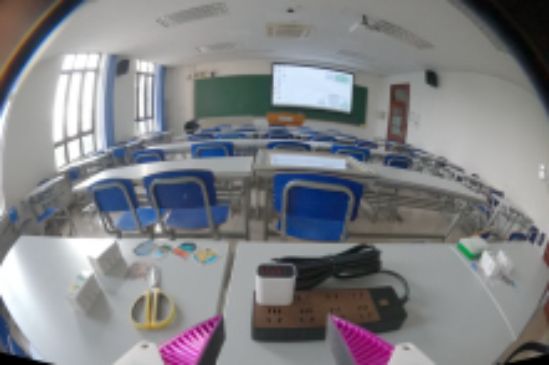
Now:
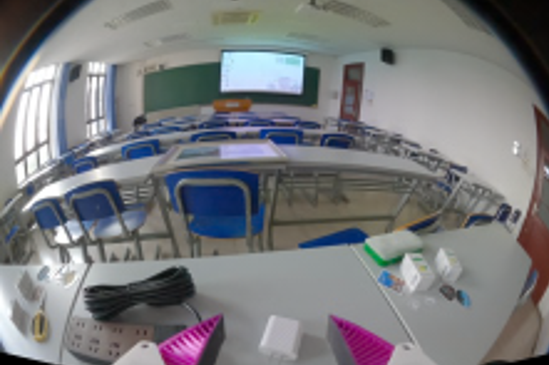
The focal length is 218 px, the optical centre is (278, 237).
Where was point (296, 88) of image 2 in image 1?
[346, 106]
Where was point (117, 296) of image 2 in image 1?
[320, 266]
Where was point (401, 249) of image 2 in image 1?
[480, 248]
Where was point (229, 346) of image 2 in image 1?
[411, 303]
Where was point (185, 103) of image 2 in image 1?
[237, 112]
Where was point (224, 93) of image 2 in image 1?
[276, 106]
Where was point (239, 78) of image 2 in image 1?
[291, 92]
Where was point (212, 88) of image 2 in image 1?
[264, 100]
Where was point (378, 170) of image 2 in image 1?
[442, 191]
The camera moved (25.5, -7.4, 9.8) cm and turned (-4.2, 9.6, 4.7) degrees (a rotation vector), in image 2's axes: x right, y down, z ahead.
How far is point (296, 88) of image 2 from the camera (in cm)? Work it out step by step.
Same point in image 1: (346, 106)
Lens distortion: too large to triangulate
Depth by eye ≈ 572.5 cm
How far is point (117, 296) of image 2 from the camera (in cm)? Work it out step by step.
Same point in image 1: (320, 266)
Lens distortion: too large to triangulate
Depth by eye ≈ 24.7 cm
